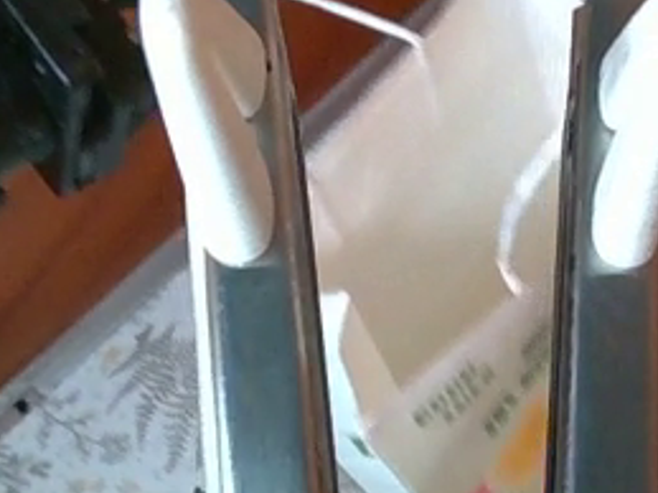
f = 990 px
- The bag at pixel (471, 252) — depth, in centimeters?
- 49.8 centimeters
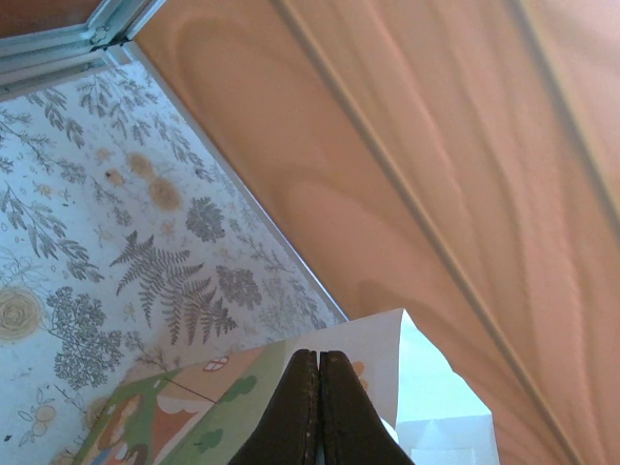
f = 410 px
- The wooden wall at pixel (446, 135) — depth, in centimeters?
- 49.2 centimeters
